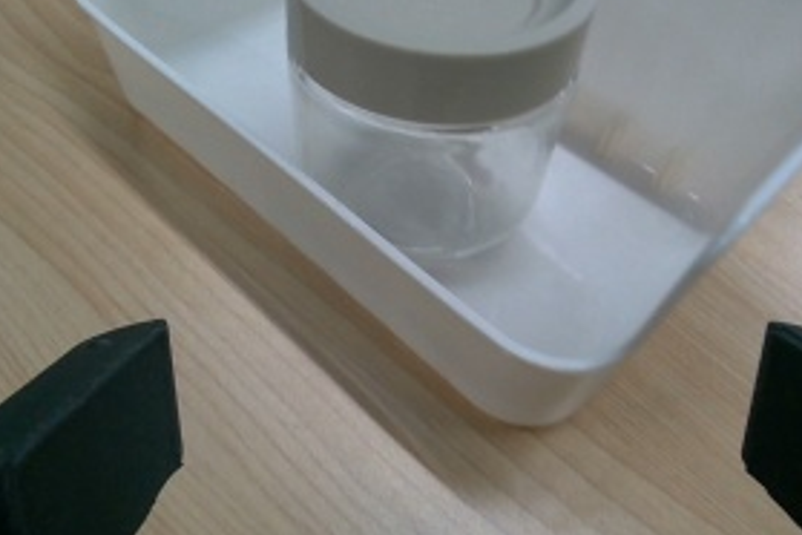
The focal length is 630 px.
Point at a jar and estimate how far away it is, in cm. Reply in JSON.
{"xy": [432, 47], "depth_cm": 13.5}
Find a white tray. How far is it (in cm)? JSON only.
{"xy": [743, 53], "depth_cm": 20.0}
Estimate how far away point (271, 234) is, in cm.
22.1
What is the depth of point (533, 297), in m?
0.210
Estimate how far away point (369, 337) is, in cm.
19.9
